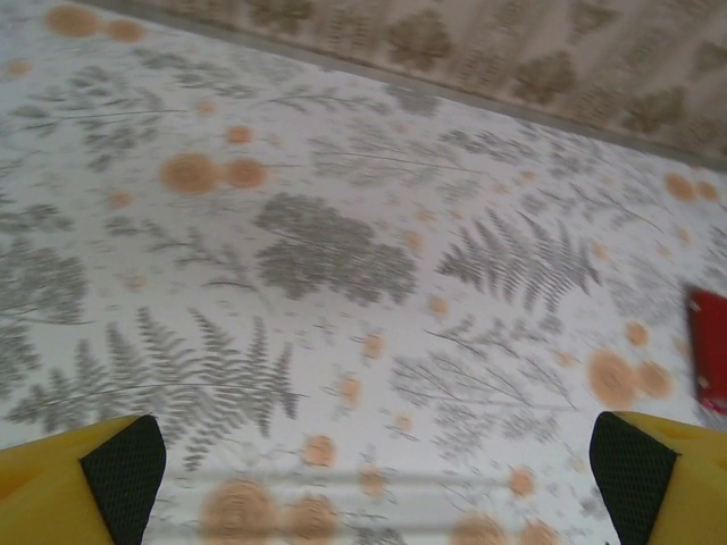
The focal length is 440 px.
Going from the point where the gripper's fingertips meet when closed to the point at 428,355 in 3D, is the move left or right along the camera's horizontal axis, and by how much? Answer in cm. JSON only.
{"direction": "right", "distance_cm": 4.2}

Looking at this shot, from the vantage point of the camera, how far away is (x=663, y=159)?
1.631ft

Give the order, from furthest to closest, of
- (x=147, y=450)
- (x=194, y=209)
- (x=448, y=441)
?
(x=194, y=209)
(x=448, y=441)
(x=147, y=450)

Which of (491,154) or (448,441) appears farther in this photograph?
(491,154)

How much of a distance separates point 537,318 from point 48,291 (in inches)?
13.70

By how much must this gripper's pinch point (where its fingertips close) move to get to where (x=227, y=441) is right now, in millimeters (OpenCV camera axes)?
(-85, 66, 168)

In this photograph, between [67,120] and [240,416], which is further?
[67,120]

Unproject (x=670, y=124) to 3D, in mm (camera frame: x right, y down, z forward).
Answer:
(352, -173, 508)

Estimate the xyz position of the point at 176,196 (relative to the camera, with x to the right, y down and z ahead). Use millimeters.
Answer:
(-140, -56, 323)

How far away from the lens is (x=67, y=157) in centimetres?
31.5

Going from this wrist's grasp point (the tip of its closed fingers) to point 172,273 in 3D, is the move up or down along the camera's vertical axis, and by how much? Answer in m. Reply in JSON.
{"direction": "up", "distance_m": 0.034}

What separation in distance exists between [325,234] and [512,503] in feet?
0.75

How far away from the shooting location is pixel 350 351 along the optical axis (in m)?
0.31

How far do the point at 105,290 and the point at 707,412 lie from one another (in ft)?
1.53

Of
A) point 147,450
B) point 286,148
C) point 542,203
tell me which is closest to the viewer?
point 147,450

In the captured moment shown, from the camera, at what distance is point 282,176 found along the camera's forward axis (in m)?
0.35

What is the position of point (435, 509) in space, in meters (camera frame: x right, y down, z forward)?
(0.043, 0.148, 0.275)

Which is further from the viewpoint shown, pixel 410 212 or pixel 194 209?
pixel 410 212

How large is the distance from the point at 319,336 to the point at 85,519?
0.23m

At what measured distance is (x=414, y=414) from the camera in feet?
0.98

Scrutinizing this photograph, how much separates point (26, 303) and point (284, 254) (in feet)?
0.53

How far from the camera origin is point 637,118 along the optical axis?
1.655 feet

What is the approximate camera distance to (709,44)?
1.388ft

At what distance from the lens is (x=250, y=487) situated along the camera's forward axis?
0.25 m

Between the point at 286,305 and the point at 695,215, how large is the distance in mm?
446

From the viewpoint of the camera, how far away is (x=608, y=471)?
87 mm

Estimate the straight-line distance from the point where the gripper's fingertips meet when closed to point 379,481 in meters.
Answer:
0.20
